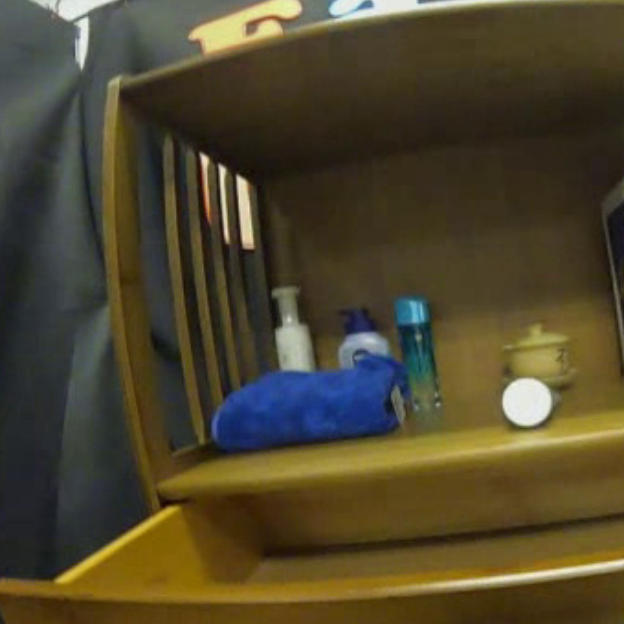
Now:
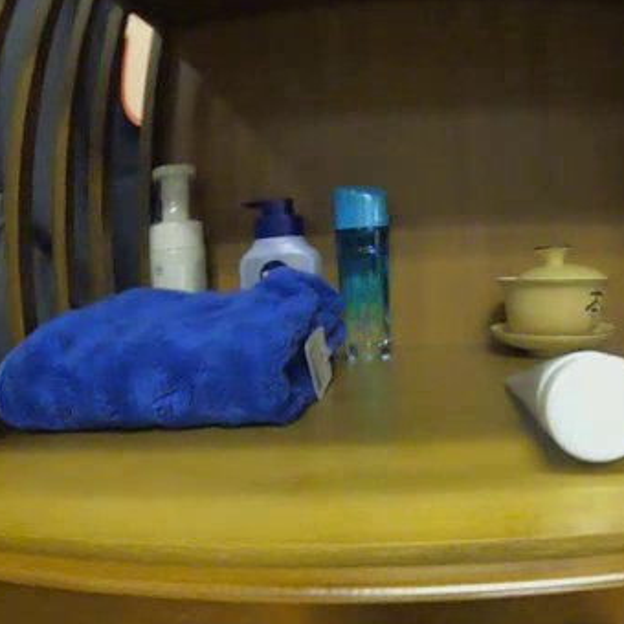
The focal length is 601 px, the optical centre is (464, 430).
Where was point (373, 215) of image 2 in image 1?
[419, 315]
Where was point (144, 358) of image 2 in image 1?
[309, 404]
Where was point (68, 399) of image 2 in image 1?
[267, 428]
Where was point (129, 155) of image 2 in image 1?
[253, 277]
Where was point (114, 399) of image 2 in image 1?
[295, 426]
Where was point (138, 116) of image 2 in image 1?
[251, 247]
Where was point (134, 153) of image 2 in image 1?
[255, 274]
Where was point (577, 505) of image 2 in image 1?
[514, 441]
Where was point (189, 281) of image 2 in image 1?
[305, 364]
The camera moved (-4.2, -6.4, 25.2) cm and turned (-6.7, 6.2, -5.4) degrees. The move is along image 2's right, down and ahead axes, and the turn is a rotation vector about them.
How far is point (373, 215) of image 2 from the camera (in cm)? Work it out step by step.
Match in image 1: (419, 315)
Lens distortion: too large to triangulate
Estimated depth ≈ 40.0 cm
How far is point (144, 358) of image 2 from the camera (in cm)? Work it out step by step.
Match in image 1: (309, 404)
Lens distortion: too large to triangulate
Estimated depth ≈ 24.1 cm
